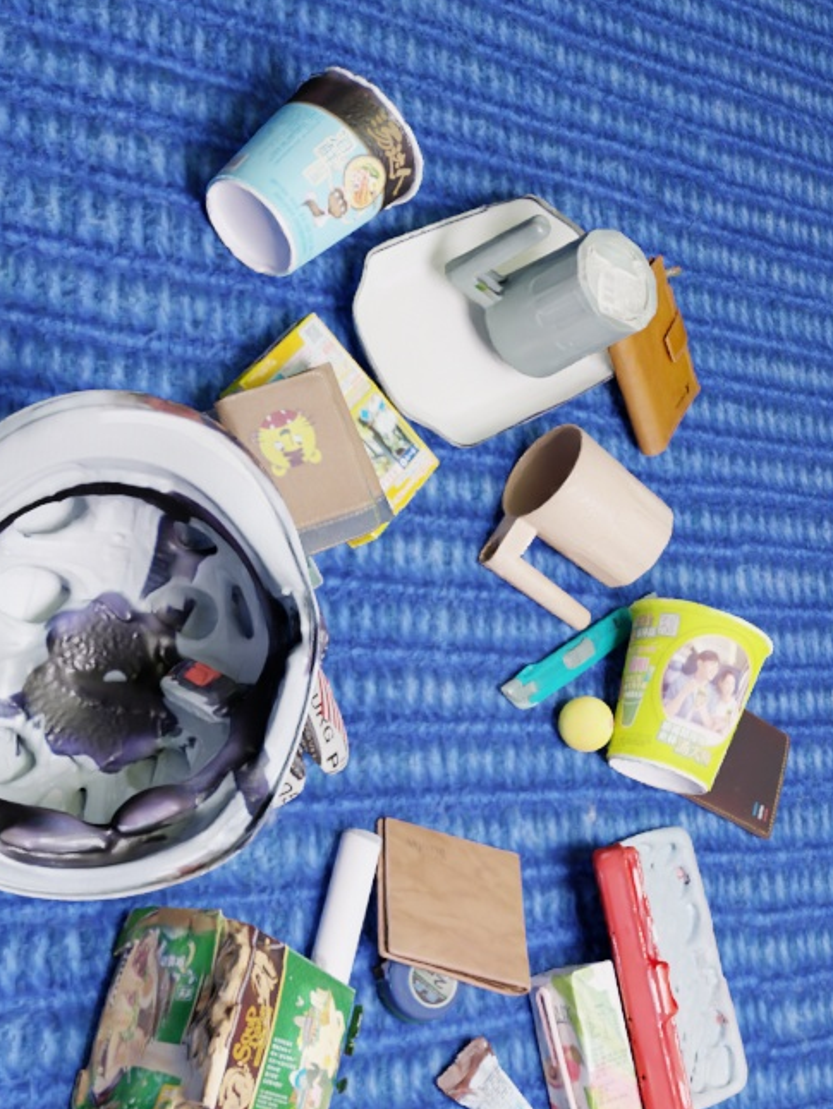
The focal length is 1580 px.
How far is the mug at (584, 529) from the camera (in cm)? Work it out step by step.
Edges: (515, 462), (642, 576)
True span ~ 12.7 cm
Apparent span = sqrt((642 - 515)**2 + (576 - 462)**2) = 171 px
Distance from the camera = focal length * true span / apparent span = 1580 * 12.7 / 171 = 117.3 cm
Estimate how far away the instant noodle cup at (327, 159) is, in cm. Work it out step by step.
Edges: (213, 229), (400, 112)
True span ~ 15.0 cm
Apparent span = sqrt((400 - 213)**2 + (229 - 112)**2) = 221 px
Distance from the camera = focal length * true span / apparent span = 1580 * 15.0 / 221 = 107.2 cm
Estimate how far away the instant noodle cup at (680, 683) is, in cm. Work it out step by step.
Edges: (709, 607), (645, 784)
True span ~ 14.1 cm
Apparent span = sqrt((709 - 645)**2 + (784 - 607)**2) = 188 px
Distance from the camera = focal length * true span / apparent span = 1580 * 14.1 / 188 = 118.5 cm
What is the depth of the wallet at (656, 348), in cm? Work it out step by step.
Edges: (660, 256), (646, 455)
True span ~ 16.2 cm
Apparent span = sqrt((660 - 646)**2 + (455 - 256)**2) = 199 px
Distance from the camera = focal length * true span / apparent span = 1580 * 16.2 / 199 = 128.6 cm
